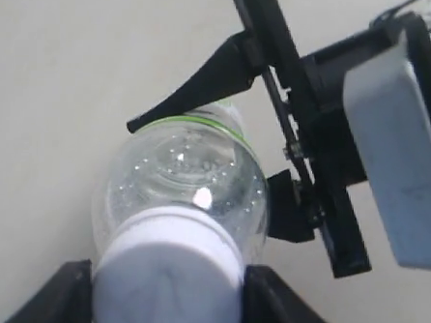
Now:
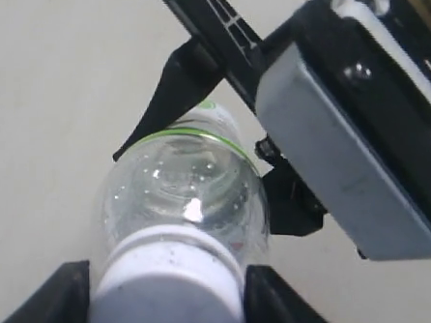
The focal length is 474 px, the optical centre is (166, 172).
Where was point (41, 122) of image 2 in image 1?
[79, 87]
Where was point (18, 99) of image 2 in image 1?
[60, 59]
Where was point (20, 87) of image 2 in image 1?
[64, 48]
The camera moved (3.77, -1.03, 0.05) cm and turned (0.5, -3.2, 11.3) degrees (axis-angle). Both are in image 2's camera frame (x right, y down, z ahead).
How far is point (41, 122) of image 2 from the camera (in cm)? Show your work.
Match in image 1: (79, 87)
Lens distortion: small
Corrected for the turn = (79, 87) rotated by (-0.5, 3.2, -11.3) degrees = (92, 108)
Shift in x = 92 − 41 = 51 px
Pixels from centre = 92 − 166 = -74 px
Depth = (focal length × move right − pixels from centre × move ahead) ÷ shift = (474 × 3.77 − (-74) × 0.05) ÷ 51 = (1786.98 − (-3.7)) ÷ 51 = 1790.68 ÷ 51 = 35.1 cm
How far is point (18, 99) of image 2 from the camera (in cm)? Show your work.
Match in image 1: (60, 59)
Lens distortion: small
Corrected for the turn = (60, 59) rotated by (-0.5, 3.2, -11.3) degrees = (68, 85)
Shift in x = 68 − 18 = 50 px
Pixels from centre = 68 − 166 = -98 px
Depth = (focal length × move right − pixels from centre × move ahead) ÷ shift = (474 × 3.77 − (-98) × 0.05) ÷ 50 = (1786.98 − (-4.9)) ÷ 50 = 1791.88 ÷ 50 = 35.8 cm
